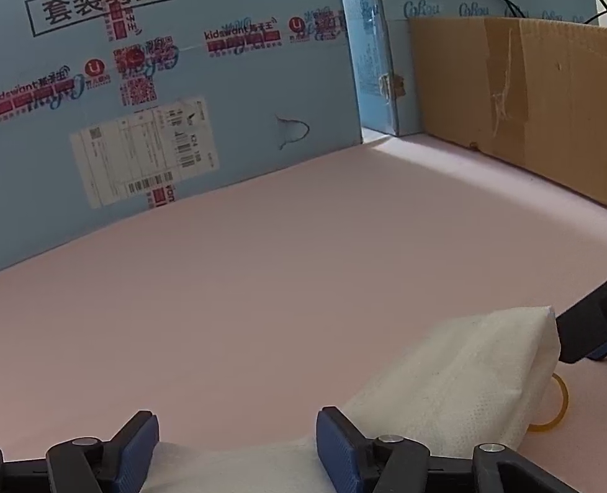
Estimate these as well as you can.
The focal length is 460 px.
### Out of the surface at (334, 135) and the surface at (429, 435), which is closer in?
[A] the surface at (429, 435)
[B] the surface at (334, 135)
A

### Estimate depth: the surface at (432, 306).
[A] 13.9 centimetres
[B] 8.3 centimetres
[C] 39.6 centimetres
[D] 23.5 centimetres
D

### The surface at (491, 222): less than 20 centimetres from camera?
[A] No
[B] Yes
A

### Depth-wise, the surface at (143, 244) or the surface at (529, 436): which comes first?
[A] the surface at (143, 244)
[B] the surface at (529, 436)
B

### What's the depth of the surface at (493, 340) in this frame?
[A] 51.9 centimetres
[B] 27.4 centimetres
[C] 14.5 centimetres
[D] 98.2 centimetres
C

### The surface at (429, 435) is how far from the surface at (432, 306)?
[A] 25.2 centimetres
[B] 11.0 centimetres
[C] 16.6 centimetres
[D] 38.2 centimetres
B

